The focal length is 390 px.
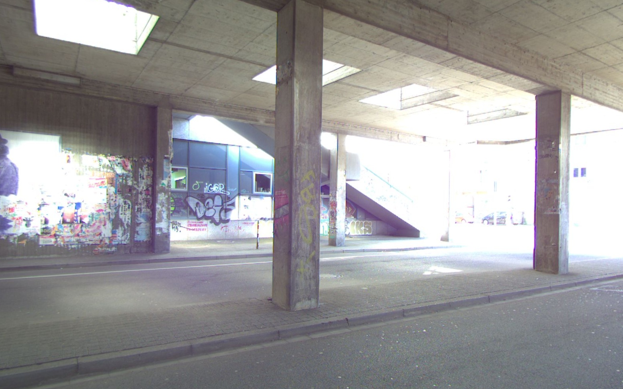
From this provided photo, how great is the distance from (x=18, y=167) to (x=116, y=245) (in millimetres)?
3233

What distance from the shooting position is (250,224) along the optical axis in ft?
58.4

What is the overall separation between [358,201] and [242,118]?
908 centimetres

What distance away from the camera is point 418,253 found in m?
13.2

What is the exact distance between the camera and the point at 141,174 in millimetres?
11941

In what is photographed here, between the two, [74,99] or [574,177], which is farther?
[574,177]

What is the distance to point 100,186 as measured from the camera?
37.0 feet

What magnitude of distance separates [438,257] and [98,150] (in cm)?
1068

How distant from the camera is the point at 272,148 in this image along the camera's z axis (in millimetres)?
5519

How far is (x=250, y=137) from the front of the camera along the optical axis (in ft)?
52.6

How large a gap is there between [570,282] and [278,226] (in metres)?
6.61

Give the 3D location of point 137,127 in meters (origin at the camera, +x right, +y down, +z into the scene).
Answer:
(-5.37, -1.97, 11.87)

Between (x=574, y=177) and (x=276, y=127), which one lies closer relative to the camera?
(x=276, y=127)

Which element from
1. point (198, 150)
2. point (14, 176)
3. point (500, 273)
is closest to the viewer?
point (500, 273)

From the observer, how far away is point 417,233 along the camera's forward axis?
70.3 ft

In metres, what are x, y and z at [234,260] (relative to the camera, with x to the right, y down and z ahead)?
(-2.14, 1.77, 10.73)

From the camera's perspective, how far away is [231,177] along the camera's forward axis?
1736cm

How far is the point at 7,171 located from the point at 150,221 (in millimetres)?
3893

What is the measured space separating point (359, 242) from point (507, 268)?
7.52 m

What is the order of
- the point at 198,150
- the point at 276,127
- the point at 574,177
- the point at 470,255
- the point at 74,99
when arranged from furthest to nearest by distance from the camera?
the point at 574,177
the point at 198,150
the point at 470,255
the point at 74,99
the point at 276,127

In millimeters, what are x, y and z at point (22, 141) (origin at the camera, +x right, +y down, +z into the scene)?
(-7796, -1379, 10228)

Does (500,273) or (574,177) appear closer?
(500,273)

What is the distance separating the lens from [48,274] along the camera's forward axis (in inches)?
314
